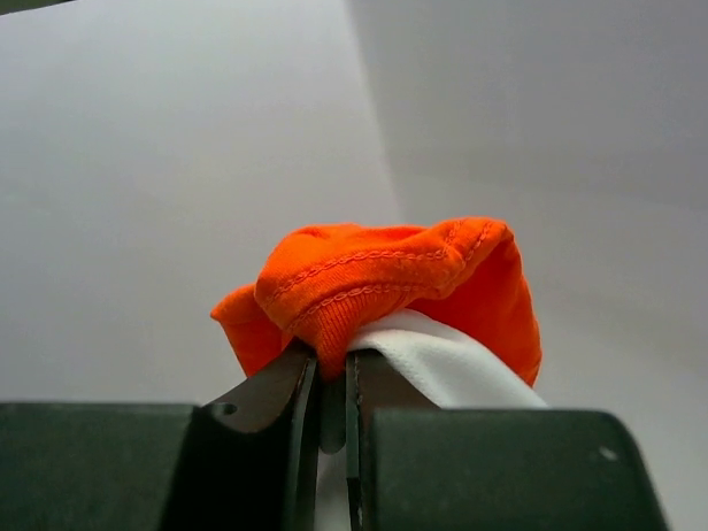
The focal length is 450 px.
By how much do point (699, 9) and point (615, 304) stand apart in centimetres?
31.2

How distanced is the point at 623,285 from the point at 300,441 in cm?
54.9

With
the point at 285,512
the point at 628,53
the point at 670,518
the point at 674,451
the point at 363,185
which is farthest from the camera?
the point at 363,185

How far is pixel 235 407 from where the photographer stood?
0.237 feet

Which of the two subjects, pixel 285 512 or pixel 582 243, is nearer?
pixel 285 512

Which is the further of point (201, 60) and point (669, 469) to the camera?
point (201, 60)

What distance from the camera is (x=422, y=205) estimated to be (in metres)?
0.87

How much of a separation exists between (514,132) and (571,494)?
24.12 inches

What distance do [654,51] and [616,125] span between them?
7.4 cm

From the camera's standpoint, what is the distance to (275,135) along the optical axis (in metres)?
0.80

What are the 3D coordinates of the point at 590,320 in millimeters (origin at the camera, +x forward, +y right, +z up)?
(584, 311, -72)

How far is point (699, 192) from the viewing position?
39.8cm

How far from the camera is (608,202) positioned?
19.28 inches

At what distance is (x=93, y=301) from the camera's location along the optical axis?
74.1cm

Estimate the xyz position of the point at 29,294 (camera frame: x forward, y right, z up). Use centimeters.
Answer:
(70.0, -50.7, -4.6)

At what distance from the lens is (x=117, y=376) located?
2.590ft

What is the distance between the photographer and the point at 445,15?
2.013 feet

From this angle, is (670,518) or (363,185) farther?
(363,185)

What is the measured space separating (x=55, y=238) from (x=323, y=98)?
0.50 m

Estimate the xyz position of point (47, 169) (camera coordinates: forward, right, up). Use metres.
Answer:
(0.676, -0.460, 0.144)

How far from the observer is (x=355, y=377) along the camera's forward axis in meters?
0.09

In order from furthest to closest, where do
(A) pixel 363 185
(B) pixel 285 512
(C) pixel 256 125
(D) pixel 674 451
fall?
(A) pixel 363 185
(C) pixel 256 125
(D) pixel 674 451
(B) pixel 285 512

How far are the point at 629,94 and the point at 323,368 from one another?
1.504 ft
